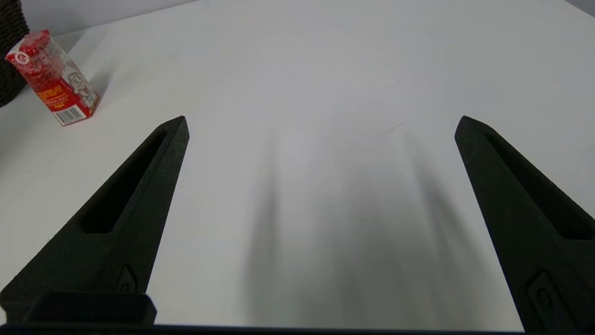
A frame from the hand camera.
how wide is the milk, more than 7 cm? no
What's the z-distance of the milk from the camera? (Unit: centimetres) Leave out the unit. 34.0
